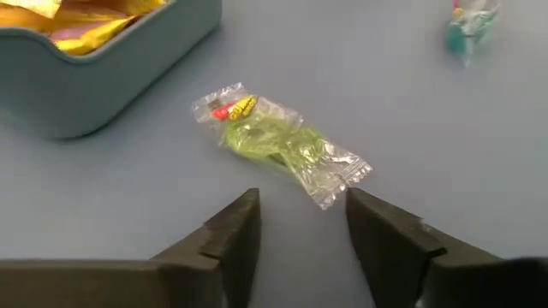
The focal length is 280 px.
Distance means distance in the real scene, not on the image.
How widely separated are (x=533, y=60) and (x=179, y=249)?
0.214 meters

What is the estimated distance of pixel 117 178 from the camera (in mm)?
119

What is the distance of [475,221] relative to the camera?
10.5cm

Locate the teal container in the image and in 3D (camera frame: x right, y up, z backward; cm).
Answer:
[102,77], at (-7.4, 3.4, -11.7)

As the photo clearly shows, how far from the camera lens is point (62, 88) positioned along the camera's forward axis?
0.356 ft

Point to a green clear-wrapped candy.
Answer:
(274, 140)

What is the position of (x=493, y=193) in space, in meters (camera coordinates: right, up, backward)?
(0.088, -0.015, -0.111)

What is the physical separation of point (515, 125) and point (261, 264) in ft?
0.448

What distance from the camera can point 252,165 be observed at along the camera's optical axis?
12.1 cm

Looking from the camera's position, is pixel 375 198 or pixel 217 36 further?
pixel 217 36

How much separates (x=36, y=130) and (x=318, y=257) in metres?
0.135

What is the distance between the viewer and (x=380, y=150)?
125 millimetres

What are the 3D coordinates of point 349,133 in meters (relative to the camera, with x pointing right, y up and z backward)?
(0.035, 0.011, -0.131)

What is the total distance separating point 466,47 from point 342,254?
0.147m

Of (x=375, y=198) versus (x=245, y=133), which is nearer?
(x=375, y=198)

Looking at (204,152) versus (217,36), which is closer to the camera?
(204,152)

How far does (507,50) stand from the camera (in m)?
0.168

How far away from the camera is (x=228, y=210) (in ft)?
0.270

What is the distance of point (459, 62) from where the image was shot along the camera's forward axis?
0.161 meters
